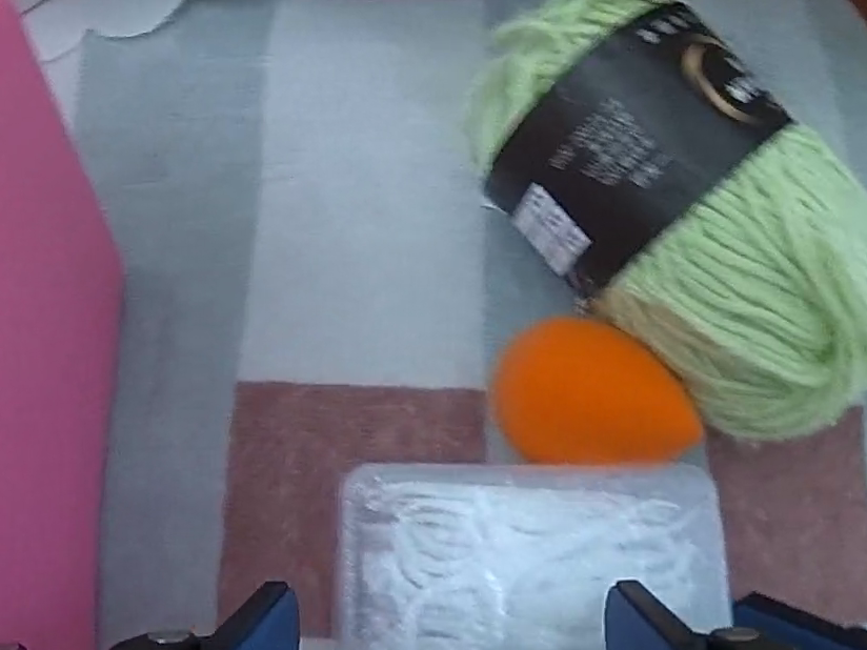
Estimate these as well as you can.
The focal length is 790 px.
If a level laser beam moves upward across the image from its bottom, which of the orange egg-shaped sponge seen at (585, 391) or the green yarn skein seen at (707, 229) does it cross first?
the orange egg-shaped sponge
In a top-to-bottom list of what's in the photo, would the green yarn skein seen at (707, 229) be placed after the orange egg-shaped sponge seen at (585, 391)?
no
